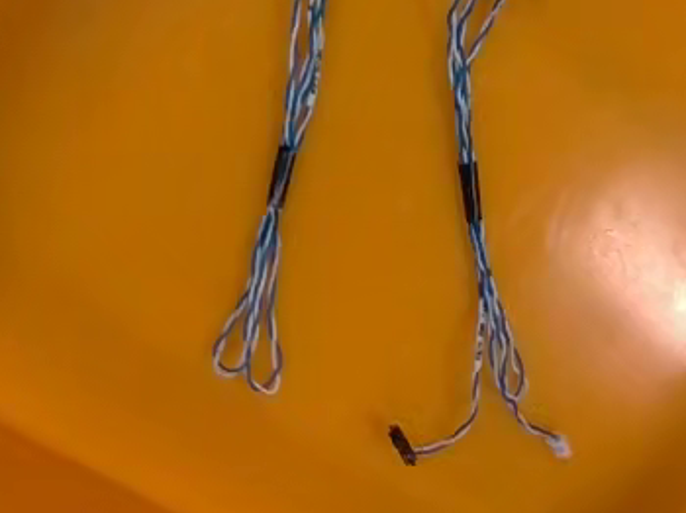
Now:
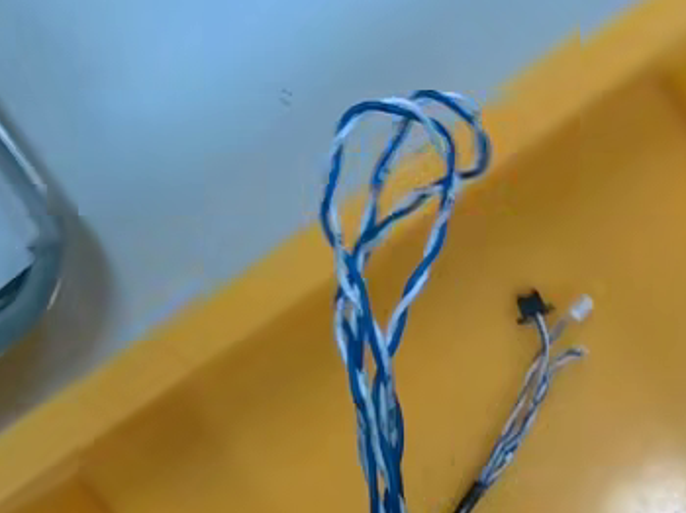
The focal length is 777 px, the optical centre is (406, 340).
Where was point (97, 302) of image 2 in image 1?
out of view
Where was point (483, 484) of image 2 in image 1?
[288, 147]
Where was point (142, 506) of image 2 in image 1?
out of view
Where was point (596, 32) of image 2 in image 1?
out of view
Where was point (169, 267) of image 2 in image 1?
out of view
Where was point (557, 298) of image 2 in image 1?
out of view
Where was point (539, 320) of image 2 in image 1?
out of view
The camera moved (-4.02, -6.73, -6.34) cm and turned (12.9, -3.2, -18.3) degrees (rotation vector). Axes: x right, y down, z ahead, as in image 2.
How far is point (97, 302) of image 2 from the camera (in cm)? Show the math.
Same point in image 1: out of view, so can't triangulate
Estimated depth ≈ 28.8 cm
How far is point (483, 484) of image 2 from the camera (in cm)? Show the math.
Same point in image 1: (288, 147)
Lens distortion: small
With the camera's turn undone = (288, 147) rotated by (-12.9, 3.2, 18.3) degrees = (371, 304)
Shift in y = 304 - 484 = -180 px
Pixels from centre = 304 - 340 = -36 px
Depth = (focal length · move down - pixels from centre · move ahead) / shift = (777 · (-6.73) - (-36) · (-6.34)) / (-180) = (-5229.21 - 228.24) / (-180) = -5457.45 / (-180) = 30.3 cm
